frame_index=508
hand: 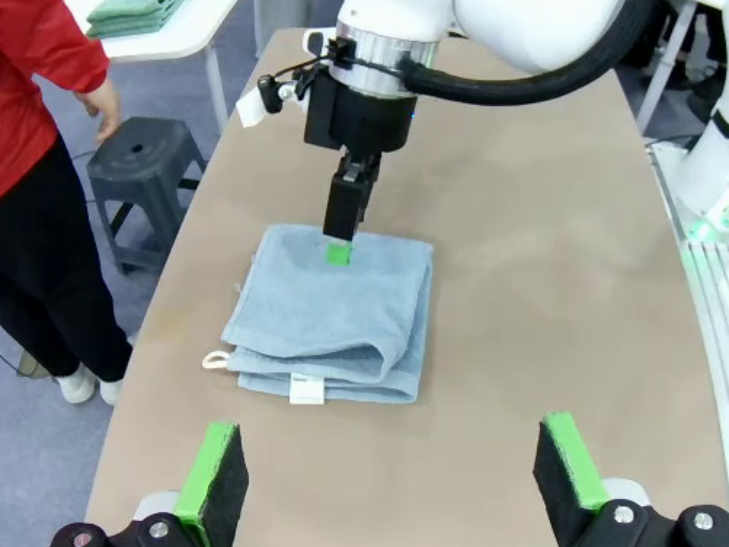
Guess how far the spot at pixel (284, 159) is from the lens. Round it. Approximately 26in.
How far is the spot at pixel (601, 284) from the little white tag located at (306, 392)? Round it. My estimate is 13in.
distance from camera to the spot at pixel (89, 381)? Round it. Roughly 53in.
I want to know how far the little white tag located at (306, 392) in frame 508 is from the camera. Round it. About 18in from the camera.
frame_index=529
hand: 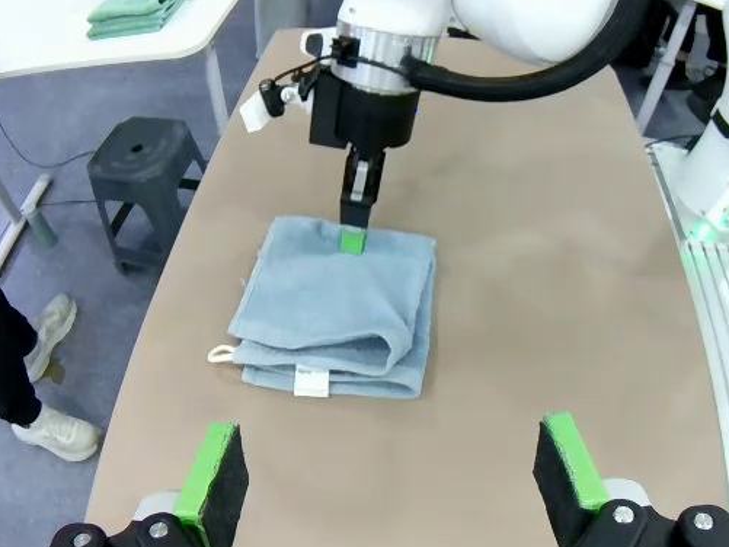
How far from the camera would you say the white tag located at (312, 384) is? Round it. Its depth is about 19in.
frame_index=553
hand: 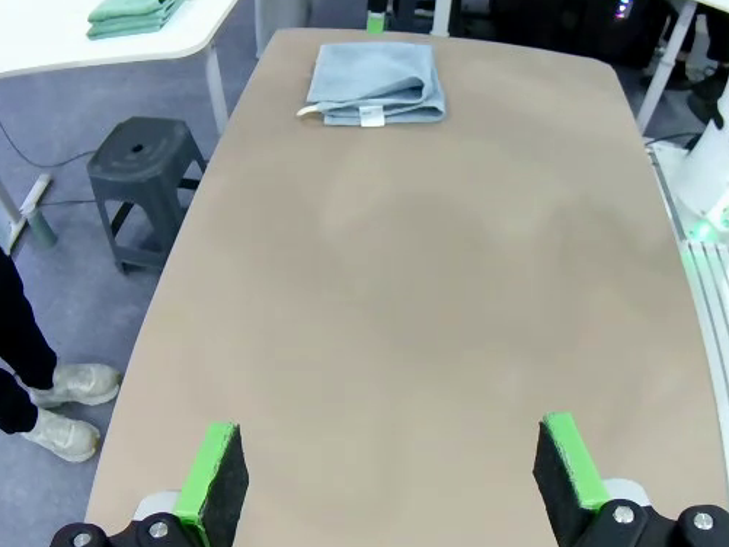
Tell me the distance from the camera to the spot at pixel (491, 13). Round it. That's 98in.
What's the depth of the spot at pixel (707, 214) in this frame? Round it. 30in.
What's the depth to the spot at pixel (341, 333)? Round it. 20in, roughly.
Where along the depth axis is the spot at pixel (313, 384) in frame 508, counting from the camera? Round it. Looks like 19in.
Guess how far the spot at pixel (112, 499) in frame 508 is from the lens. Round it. It's 16in away.
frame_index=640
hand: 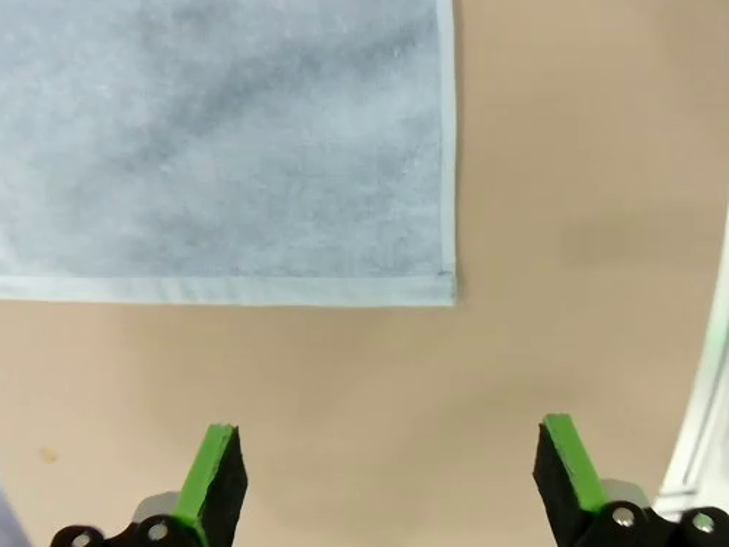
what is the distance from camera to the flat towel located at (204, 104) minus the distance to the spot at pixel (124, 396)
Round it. Roughly -3in.
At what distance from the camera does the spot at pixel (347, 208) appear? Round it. It's about 11in away.
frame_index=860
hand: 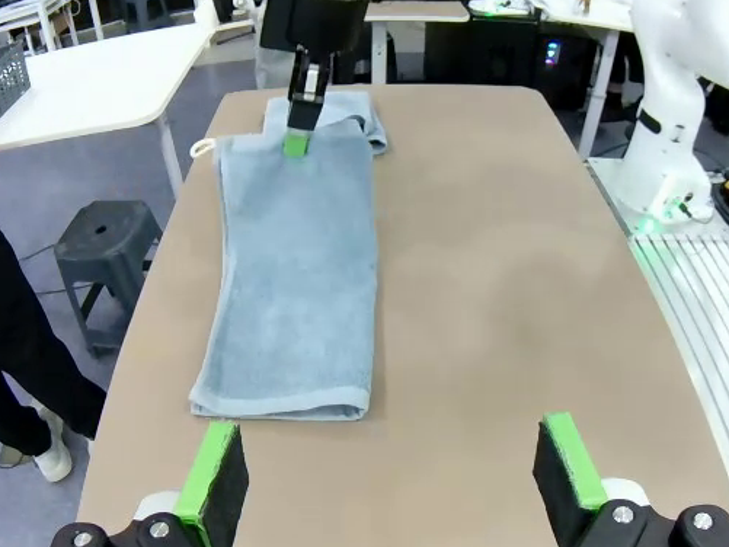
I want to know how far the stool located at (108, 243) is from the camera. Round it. Roughly 53in.
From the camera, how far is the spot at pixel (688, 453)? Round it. Its depth is about 16in.
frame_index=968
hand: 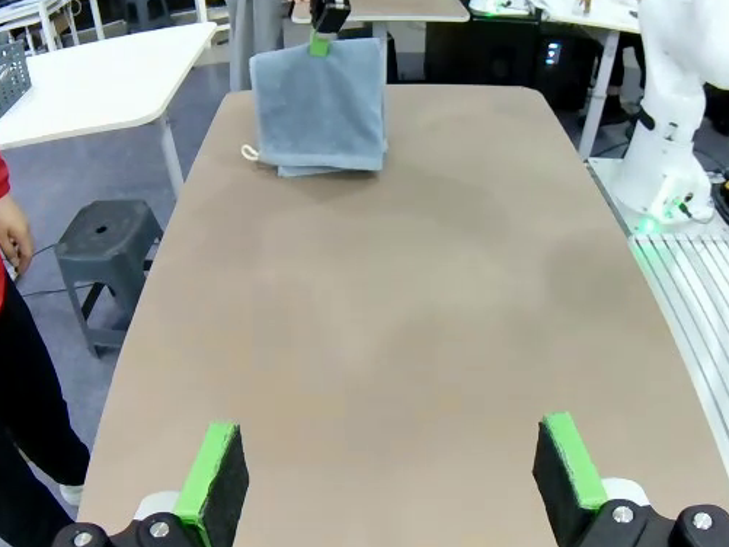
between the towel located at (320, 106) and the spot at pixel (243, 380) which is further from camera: The towel located at (320, 106) is more distant.
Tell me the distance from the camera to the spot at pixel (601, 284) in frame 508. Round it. Around 21in.
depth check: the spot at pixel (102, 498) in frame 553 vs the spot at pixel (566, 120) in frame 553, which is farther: The spot at pixel (566, 120) in frame 553 is deeper.
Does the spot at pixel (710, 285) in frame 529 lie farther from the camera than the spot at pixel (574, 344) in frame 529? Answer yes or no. yes
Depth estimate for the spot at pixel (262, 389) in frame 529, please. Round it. Roughly 19in from the viewpoint.
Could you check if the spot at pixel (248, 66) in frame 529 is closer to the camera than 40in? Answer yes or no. no
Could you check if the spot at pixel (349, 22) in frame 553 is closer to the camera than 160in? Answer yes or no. yes
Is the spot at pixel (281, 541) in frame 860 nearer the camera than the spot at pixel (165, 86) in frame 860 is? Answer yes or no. yes
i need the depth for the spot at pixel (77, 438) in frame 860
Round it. The spot at pixel (77, 438) in frame 860 sits about 55in away.
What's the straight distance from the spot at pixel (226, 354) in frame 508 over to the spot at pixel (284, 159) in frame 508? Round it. Approximately 11in.
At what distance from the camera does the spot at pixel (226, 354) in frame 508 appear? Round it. It's about 19in away.
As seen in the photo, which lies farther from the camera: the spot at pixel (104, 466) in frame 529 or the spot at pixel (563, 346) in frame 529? Farther: the spot at pixel (563, 346) in frame 529
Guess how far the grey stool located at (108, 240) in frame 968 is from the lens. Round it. 54in.
